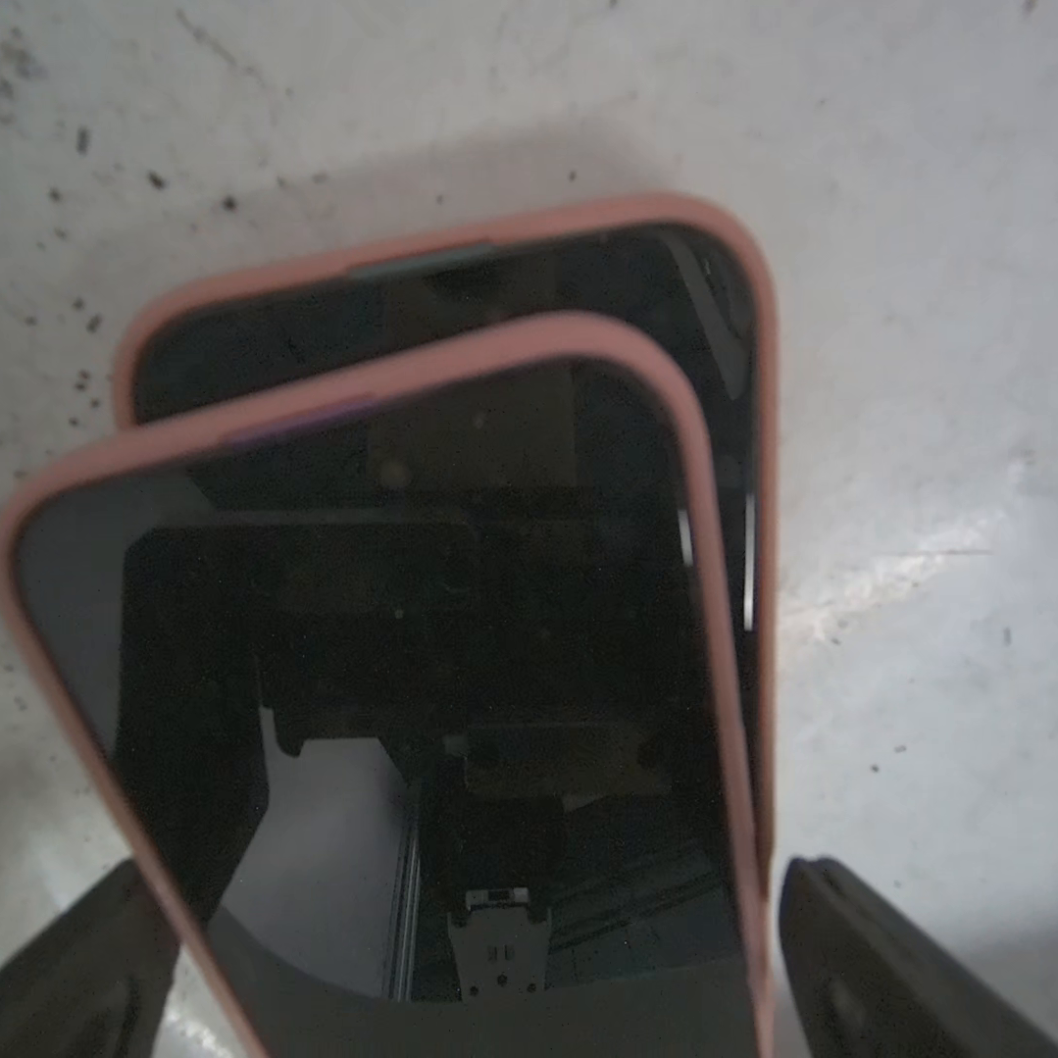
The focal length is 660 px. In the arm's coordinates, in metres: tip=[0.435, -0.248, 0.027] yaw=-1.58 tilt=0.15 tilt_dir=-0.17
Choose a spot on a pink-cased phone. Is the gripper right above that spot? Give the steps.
Pink-cased phone: at (348, 259)
Where the gripper would land: (454, 826)
Error right in the picture ≈ -0.012 m
Error up in the picture ≈ 0.078 m
Picture right, in the arm's axes = (cos(yaw), sin(yaw)) = (cos(-1.58), sin(-1.58)) = (-0.009, -1.000)
Picture up, in the arm's axes = (-sin(yaw), cos(yaw)) = (1.000, -0.009)
Move = error right × picture right + error up × picture up = -0.012 × (-0.009, -1.000) + 0.078 × (1.000, -0.009) = (0.078, 0.011) m
Target = tip + move = (0.435, -0.248) + (0.078, 0.011) = (0.513, -0.237) m
Length of the move = √(0.078² + 0.011²) = 0.079 m
Lined up (within 0.02 m)? 0.079 ≥ 0.02, so no
